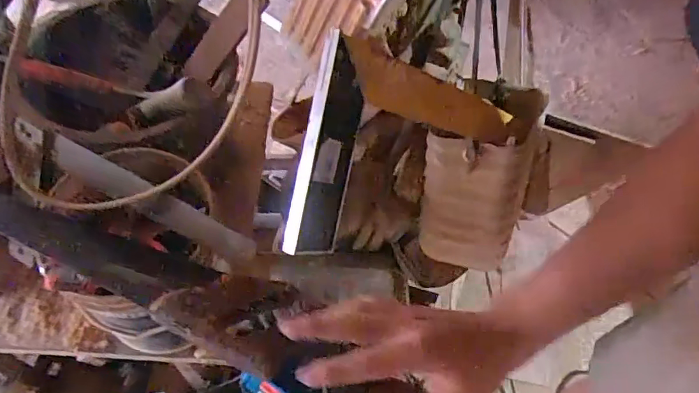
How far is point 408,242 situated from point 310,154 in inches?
16.61

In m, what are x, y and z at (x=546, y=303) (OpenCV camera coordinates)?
(0.162, 0.088, 0.401)

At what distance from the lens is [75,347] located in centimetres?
62.8

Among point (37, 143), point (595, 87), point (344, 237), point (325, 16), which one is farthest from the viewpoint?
point (595, 87)

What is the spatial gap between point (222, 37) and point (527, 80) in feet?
5.160

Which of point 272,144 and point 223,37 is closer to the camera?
point 272,144

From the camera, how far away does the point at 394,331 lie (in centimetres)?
36.4

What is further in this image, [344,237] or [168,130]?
[344,237]

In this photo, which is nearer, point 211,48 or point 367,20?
point 367,20

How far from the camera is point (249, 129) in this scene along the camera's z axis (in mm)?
511

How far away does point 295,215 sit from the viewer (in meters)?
0.334

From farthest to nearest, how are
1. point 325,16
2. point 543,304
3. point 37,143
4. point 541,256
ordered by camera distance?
point 541,256 → point 37,143 → point 325,16 → point 543,304

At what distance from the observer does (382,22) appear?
47.0 centimetres

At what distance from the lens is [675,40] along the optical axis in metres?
1.869

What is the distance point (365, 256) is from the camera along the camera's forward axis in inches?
29.69

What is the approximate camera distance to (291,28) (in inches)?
19.28

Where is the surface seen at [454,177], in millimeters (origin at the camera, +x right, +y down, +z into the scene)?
(114, -21, 530)

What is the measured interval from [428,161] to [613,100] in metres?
1.640

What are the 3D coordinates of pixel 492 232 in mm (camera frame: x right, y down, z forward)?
(165, 42, 564)

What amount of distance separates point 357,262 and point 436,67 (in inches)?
13.87

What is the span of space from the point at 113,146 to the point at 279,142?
19.2 centimetres

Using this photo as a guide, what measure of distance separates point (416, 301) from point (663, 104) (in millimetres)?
1661

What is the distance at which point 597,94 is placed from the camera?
1.819 metres
